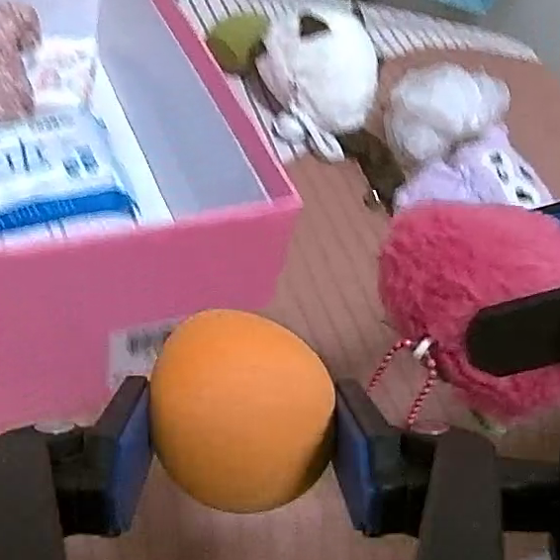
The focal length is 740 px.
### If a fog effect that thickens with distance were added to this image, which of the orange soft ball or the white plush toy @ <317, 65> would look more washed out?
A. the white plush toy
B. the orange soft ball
A.

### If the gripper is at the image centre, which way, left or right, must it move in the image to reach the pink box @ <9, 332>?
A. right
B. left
B.

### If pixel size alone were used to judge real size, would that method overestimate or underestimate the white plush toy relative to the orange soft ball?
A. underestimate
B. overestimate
A.

